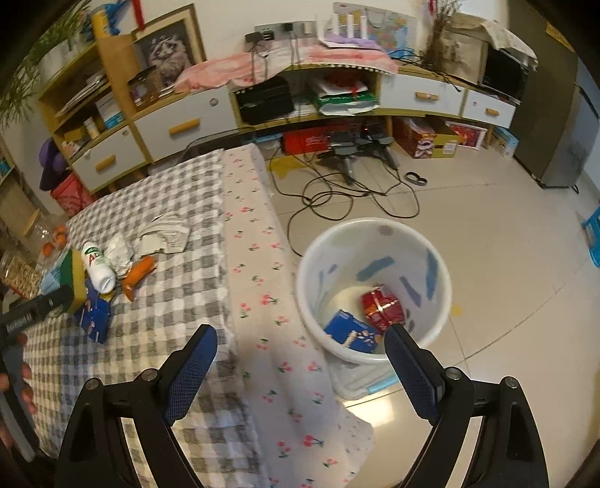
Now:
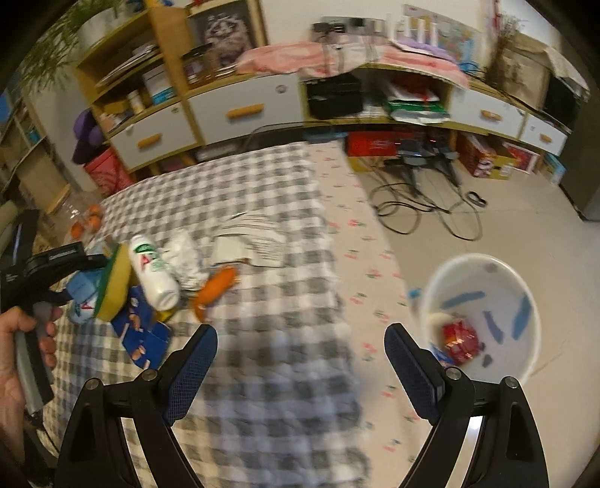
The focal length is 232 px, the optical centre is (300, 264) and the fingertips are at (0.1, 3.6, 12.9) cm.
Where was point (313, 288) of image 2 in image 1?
[204, 264]
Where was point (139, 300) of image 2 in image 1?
[89, 288]
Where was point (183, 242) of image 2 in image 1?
[117, 241]
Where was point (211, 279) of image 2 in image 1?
[135, 265]
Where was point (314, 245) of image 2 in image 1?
[209, 231]
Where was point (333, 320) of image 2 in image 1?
[216, 286]
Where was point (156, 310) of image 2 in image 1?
[99, 292]
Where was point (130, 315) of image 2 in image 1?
[85, 302]
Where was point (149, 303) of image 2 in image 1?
[95, 288]
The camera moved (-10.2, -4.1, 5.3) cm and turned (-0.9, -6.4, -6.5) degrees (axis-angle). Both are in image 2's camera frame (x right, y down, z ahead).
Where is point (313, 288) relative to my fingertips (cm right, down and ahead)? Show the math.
Same point in image 1: (204, 264)
Lens distortion: too large to triangulate
Estimated depth ≈ 23.4 cm
Right of the camera = (x - centre x) * depth / focal length = (313 - 300) * 23.4 / 232 = 1.3 cm
Down from the camera = (y - centre y) * depth / focal length = (288 - 264) * 23.4 / 232 = 2.4 cm
From the fingertips = (right, down, depth) - fingertips = (1.3, 2.4, 23.4) - (0.1, 3.6, 12.9) = (1.2, -1.2, 10.5) cm
Between the fingers? no
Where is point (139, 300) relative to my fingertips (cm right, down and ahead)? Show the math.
Same point in image 1: (89, 288)
Lens distortion: too large to triangulate
Estimated depth ≈ 20.8 cm
Right of the camera ≈ -17.8 cm
Down from the camera ≈ 4.0 cm
From the fingertips = (right, down, depth) - fingertips = (-17.8, 4.0, 20.8) - (0.1, 3.6, 12.9) = (-17.9, 0.4, 7.9) cm
Between the fingers? no
